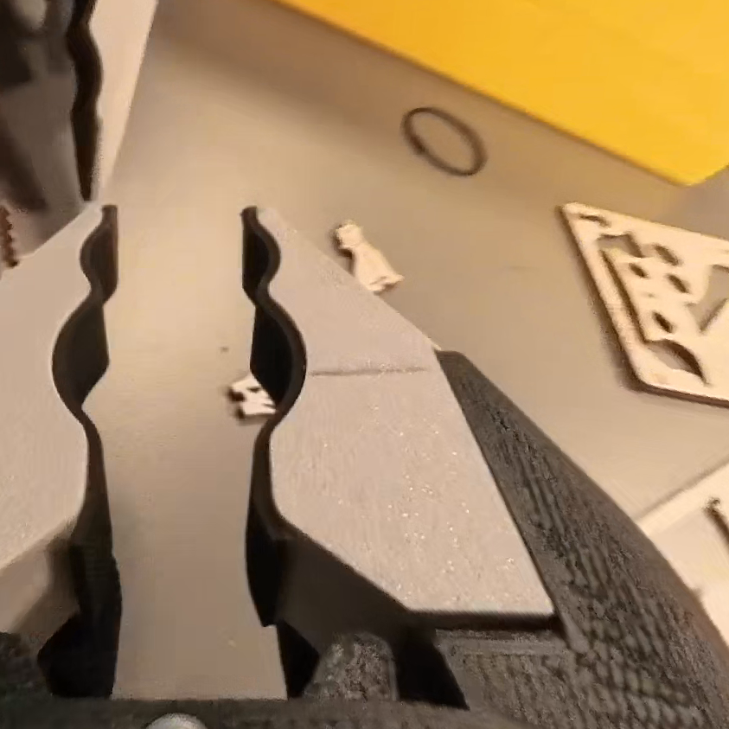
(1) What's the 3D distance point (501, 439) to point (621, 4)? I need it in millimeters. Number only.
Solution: 279
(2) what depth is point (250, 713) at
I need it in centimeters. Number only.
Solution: 5.6
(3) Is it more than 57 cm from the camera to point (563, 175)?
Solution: No.
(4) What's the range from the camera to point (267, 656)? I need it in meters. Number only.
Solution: 0.174
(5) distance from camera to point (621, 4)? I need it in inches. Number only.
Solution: 12.0
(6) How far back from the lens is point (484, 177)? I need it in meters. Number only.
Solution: 0.318
